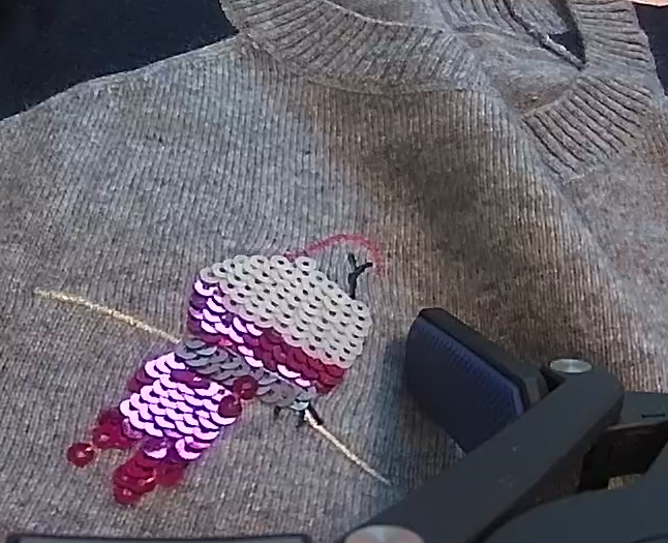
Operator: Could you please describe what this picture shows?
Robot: A grey knitted garment with a ribbed neckline and a design of white, pink and purple sequins lies on a dark surface, with part of a black gripper at the lower right.
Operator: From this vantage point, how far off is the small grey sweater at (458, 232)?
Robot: about 17.5 cm
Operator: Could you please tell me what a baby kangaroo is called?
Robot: A baby kangaroo is called a joey.
